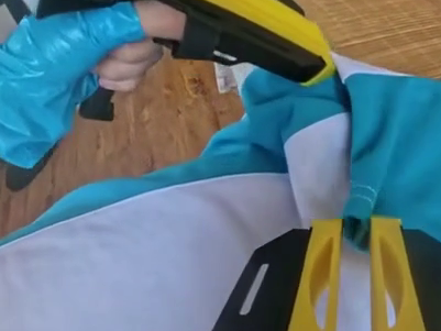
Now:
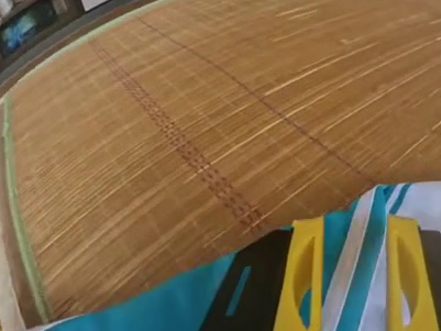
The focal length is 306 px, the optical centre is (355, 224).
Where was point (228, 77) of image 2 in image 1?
out of view
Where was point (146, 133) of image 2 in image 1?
[426, 8]
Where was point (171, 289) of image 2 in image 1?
out of view
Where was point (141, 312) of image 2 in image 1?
out of view
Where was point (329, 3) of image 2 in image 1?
out of view
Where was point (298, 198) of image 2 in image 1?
out of view
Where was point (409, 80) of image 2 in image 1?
out of view
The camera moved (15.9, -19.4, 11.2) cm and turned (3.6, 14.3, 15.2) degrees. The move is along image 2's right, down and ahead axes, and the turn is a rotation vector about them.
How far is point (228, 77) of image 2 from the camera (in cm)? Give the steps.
Match in image 1: out of view, so can't triangulate
Depth ≈ 35.5 cm
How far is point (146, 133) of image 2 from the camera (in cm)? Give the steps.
Match in image 1: (426, 8)
Lens distortion: too large to triangulate
Depth ≈ 29.3 cm
